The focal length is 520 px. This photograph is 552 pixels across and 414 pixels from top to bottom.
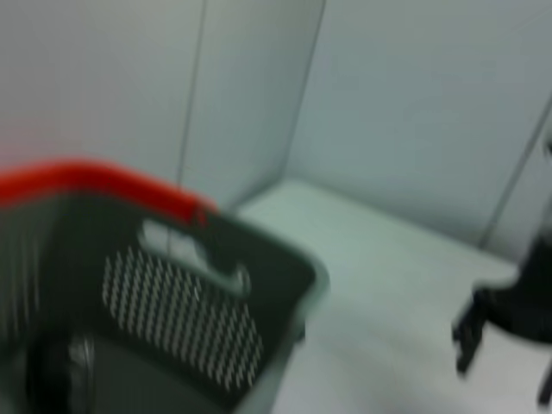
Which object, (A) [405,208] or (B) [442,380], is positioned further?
(A) [405,208]

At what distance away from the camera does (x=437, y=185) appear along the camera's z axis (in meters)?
0.934

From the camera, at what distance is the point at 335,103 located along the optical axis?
955 mm

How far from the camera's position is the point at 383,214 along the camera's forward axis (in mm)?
980

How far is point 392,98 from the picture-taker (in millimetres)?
911

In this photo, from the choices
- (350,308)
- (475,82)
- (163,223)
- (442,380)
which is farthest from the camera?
(475,82)

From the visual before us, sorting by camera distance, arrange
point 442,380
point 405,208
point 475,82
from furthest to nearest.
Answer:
point 405,208 → point 475,82 → point 442,380

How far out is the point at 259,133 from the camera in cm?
83.6

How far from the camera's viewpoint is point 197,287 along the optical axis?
1.474 ft

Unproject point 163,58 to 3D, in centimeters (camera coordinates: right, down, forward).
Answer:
(-11.1, -15.9, 54.9)

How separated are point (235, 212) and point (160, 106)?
32.0 centimetres

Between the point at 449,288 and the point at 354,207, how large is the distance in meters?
0.257

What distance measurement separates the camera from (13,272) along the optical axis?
432 millimetres

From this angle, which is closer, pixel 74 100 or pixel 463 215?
pixel 74 100

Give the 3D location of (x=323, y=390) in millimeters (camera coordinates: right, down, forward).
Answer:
(54, 184, 541)

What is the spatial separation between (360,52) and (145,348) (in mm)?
635

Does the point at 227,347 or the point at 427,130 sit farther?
the point at 427,130

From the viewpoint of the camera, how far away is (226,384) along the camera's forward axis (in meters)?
0.468

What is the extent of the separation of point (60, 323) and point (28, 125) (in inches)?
7.41

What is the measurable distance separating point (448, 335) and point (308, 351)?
0.201 meters

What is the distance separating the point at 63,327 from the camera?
1.629 feet

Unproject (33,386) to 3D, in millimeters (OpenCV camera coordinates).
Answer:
(-188, 140, 420)

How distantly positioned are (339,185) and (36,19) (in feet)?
2.286
